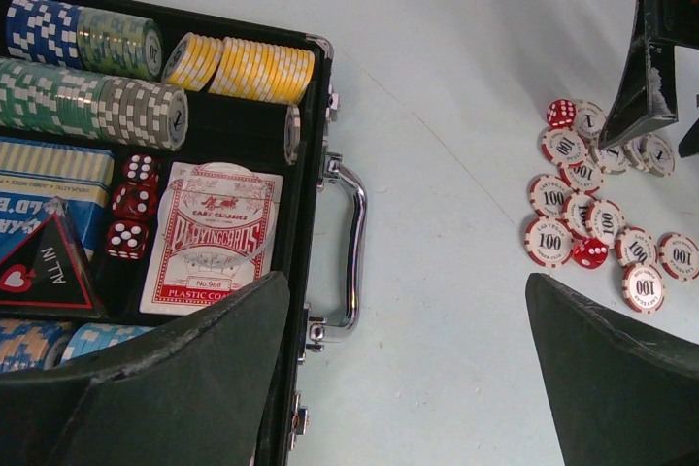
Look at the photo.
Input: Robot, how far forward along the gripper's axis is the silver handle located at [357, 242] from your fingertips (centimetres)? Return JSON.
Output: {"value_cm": 9.2}
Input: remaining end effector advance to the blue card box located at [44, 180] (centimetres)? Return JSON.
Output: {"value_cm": 8.7}
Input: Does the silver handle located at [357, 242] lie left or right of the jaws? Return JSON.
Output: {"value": "left"}
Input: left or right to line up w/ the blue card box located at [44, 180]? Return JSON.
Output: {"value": "left"}
